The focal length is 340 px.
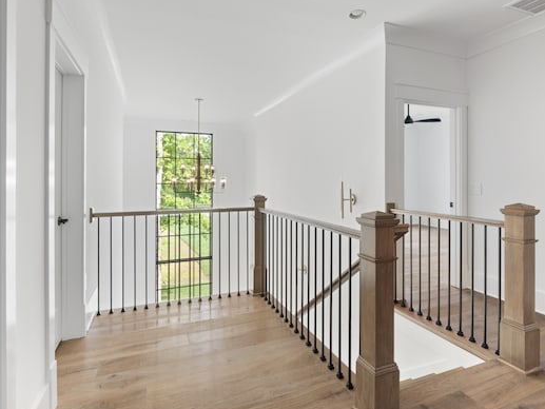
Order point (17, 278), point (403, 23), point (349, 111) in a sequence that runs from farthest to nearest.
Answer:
point (349, 111)
point (403, 23)
point (17, 278)

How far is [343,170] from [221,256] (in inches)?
178

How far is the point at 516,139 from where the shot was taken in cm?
314

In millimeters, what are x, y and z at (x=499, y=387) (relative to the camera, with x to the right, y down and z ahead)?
(1263, 1017, 1868)

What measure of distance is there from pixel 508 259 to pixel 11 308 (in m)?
2.55

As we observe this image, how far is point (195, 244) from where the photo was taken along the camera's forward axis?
817 centimetres

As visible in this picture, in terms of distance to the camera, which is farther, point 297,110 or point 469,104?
point 297,110

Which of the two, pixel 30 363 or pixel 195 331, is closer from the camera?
pixel 30 363

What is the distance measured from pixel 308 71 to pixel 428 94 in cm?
162

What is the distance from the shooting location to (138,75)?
4583mm

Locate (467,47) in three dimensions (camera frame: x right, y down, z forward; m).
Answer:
(2.05, -1.65, 3.52)

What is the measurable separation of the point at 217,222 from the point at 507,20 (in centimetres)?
627

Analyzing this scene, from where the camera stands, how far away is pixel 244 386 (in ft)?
6.42

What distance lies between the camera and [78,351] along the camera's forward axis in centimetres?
237

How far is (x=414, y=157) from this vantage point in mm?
7866

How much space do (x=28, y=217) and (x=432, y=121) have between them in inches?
277

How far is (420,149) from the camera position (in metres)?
7.77

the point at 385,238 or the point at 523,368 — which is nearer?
the point at 385,238

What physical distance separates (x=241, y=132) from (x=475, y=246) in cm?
576

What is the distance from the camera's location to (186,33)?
10.9ft

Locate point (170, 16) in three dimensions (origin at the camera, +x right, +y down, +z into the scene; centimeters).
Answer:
(-89, -165, 300)

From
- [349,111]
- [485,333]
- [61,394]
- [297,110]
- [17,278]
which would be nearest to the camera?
[17,278]

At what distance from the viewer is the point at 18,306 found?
142 centimetres
